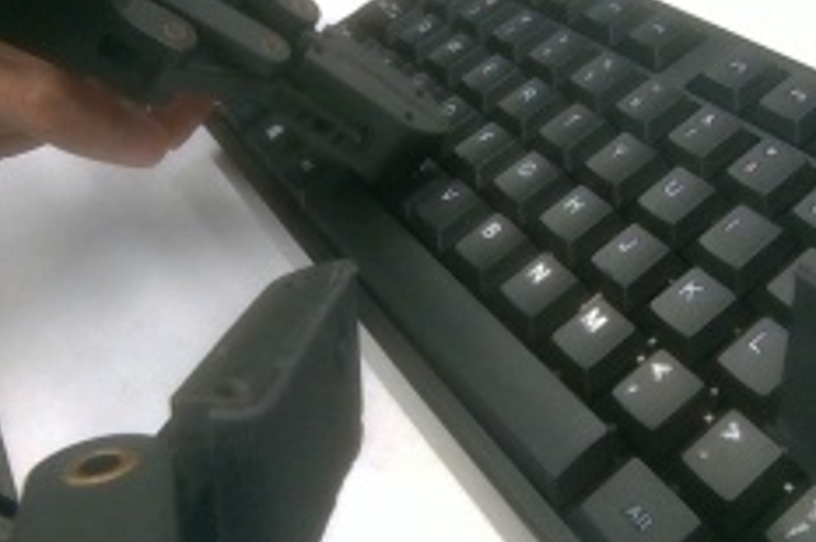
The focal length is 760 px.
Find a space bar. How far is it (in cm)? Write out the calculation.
Location: (544, 428)
Opposite edges: (429, 359), (481, 307)
Size in the image = √((481 - 429)² + (359 - 307)²) = 74 px
Actual size ≈ 1.6 cm
Depth = focal length × actual size / size in the image = 760 × 1.6 / 74 = 16.4 cm
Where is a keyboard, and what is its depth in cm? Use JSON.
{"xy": [660, 166], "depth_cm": 18.5}
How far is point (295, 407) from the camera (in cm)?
7.3
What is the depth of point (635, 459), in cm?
14.0
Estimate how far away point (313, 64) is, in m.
0.192
